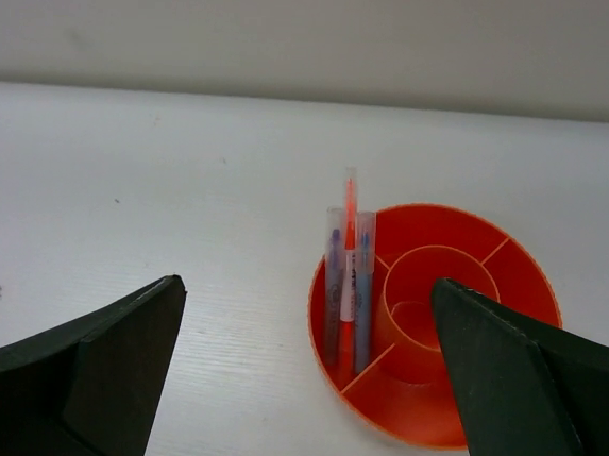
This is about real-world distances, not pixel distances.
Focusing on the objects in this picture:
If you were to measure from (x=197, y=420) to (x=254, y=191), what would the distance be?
0.208 m

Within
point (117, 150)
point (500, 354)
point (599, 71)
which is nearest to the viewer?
point (500, 354)

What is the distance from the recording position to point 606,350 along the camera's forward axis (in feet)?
0.267

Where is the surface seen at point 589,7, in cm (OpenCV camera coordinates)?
(23.4, -18.1, 34.0)

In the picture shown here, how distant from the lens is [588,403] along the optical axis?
2.56 inches

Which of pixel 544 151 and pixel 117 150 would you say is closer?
pixel 544 151

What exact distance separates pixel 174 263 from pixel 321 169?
0.167m

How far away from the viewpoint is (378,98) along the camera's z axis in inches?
18.05

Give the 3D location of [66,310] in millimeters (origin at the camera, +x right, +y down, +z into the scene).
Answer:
(-208, 72, 362)

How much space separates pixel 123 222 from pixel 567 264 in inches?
15.93

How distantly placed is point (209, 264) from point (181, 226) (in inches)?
2.00

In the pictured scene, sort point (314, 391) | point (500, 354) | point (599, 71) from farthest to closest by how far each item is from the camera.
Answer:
point (599, 71) → point (314, 391) → point (500, 354)

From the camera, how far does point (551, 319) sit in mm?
250

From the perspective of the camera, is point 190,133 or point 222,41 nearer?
point 222,41

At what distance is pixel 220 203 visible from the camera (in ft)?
1.337

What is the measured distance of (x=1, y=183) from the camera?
17.21 inches

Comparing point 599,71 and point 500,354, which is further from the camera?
point 599,71

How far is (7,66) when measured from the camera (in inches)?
19.81

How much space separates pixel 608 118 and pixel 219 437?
482 mm

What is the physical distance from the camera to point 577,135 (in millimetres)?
423

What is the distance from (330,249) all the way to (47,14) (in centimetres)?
40.2

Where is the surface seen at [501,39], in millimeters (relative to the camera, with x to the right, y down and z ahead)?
(179, -171, 377)

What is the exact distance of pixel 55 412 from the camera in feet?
0.251
